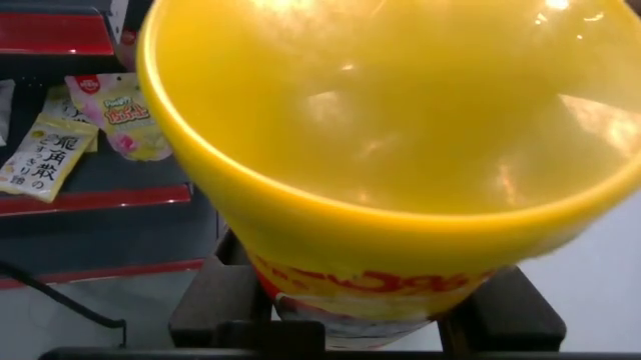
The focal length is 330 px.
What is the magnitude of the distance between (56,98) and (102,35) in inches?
21.18

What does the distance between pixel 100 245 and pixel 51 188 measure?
0.42 meters

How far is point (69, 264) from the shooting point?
0.98 metres

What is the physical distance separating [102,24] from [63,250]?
90.9 cm

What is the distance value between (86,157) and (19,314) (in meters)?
0.65

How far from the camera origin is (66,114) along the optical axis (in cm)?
75.0

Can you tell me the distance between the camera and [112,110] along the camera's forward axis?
63.2cm

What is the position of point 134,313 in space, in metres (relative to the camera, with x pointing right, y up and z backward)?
(-0.581, -0.419, -1.038)

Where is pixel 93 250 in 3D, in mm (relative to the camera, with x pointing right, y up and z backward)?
(-689, -214, -1006)

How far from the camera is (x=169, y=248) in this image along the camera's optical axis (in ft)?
3.41

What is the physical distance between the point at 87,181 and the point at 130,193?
92 millimetres

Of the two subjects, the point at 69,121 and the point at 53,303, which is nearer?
the point at 69,121

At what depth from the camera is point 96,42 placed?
1.233 feet

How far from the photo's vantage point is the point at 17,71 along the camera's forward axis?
75.3cm

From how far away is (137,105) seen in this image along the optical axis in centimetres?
63.4

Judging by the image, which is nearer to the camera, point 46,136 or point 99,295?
point 46,136

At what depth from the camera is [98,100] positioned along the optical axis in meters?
0.62

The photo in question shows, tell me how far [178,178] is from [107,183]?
14.7 centimetres

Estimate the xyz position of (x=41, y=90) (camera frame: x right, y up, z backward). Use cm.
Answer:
(-66.5, 21.6, -78.9)

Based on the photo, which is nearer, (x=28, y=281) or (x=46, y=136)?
(x=46, y=136)

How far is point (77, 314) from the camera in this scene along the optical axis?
1015 mm
